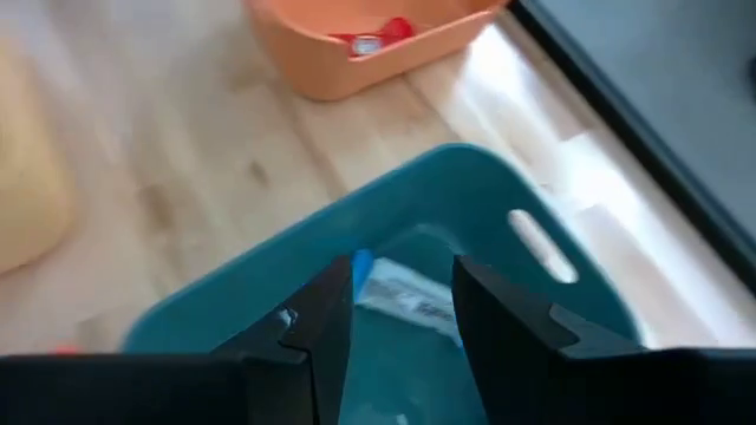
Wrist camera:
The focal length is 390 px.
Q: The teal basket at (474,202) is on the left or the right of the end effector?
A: right
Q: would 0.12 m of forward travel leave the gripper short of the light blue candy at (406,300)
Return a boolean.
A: false
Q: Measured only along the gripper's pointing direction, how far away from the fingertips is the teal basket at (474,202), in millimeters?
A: 116
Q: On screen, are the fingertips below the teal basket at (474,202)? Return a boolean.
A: true
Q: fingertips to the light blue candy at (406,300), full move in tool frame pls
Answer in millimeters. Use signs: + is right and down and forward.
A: 7, 72, 95
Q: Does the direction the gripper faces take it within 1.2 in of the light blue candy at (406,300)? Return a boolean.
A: false
